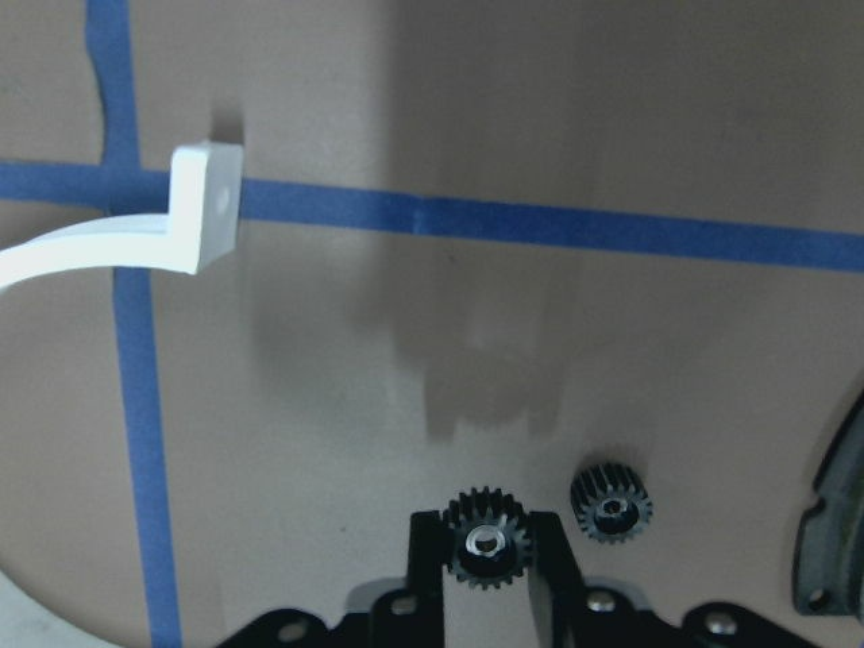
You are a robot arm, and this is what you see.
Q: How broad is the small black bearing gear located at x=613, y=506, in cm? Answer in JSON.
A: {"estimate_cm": 2.1}
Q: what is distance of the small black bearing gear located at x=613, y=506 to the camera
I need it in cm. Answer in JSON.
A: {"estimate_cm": 18.3}
